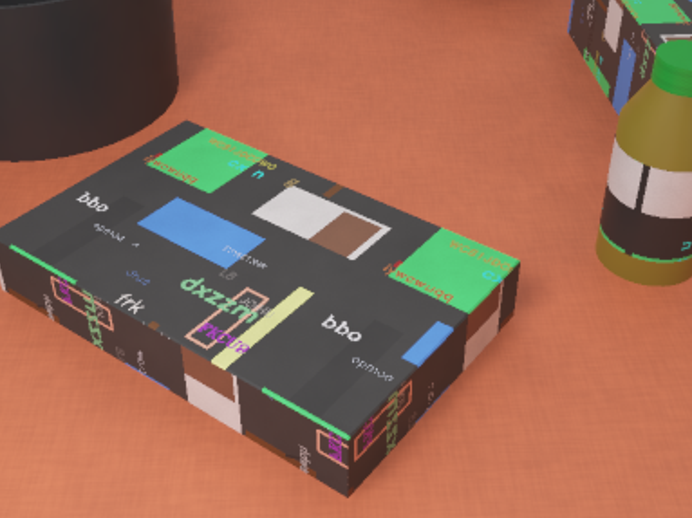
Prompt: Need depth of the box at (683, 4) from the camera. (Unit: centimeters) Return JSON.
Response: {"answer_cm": 58.5}

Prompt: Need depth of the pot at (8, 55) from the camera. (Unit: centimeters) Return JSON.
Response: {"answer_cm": 52.8}

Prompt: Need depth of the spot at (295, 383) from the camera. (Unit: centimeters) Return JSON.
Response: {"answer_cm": 38.6}

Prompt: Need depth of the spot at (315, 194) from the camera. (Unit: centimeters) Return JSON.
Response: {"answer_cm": 48.6}

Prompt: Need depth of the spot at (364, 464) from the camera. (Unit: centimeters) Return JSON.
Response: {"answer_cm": 38.5}

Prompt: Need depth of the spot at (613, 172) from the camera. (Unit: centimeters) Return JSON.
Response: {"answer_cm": 46.9}

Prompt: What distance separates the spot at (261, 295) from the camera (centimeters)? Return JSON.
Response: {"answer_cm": 42.7}

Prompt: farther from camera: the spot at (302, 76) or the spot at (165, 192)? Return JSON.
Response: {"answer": "spot at (302, 76)"}

